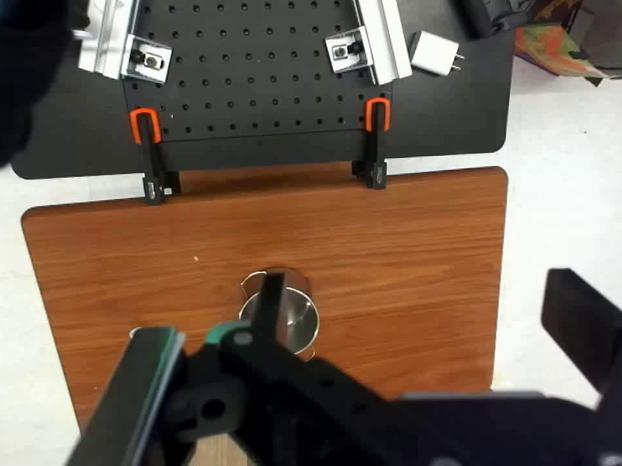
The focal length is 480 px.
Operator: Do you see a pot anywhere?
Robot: yes
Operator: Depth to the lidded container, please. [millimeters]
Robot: I don't see the lidded container anywhere in the frame.
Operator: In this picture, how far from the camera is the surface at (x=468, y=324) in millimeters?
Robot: Approximately 664 mm.
